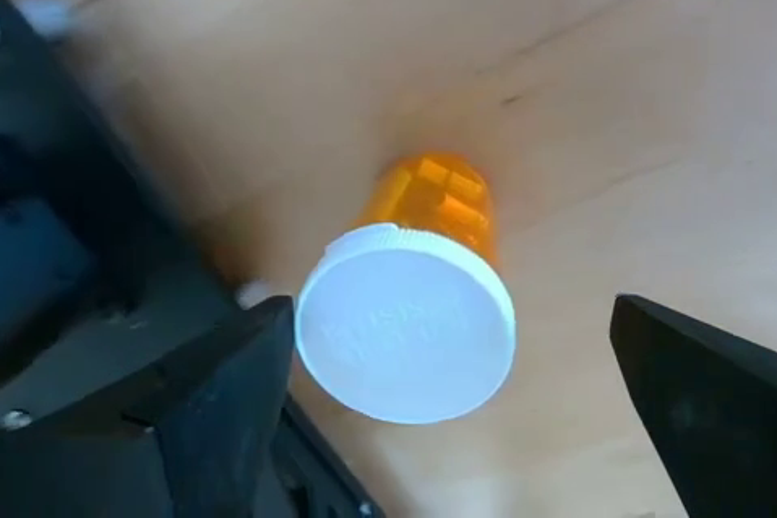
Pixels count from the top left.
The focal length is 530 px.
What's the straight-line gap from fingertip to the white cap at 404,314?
1.7 cm.
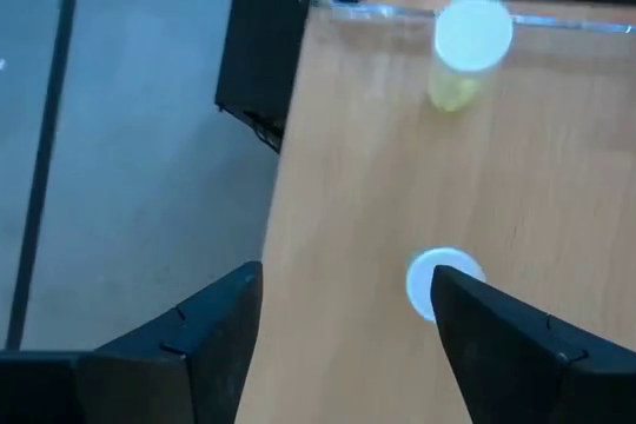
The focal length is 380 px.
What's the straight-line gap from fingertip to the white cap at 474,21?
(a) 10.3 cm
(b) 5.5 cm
a
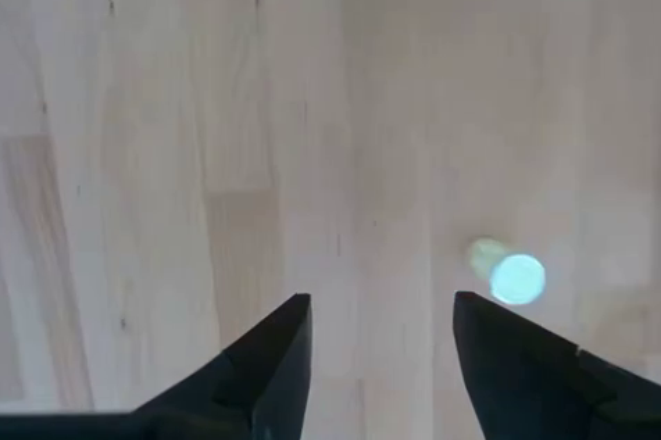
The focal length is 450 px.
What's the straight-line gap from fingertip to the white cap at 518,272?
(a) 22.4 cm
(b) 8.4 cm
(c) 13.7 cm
c
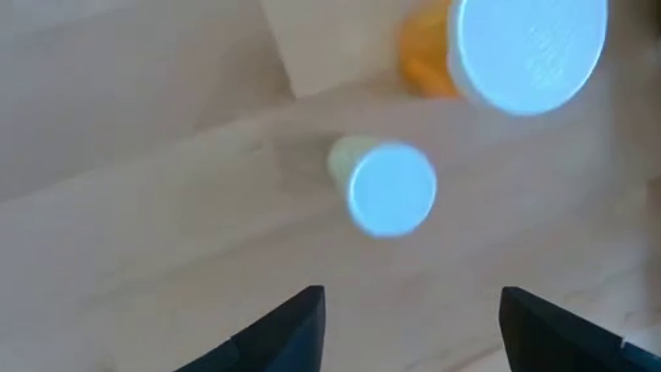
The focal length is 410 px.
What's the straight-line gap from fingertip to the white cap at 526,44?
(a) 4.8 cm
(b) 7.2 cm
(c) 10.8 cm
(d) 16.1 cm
b
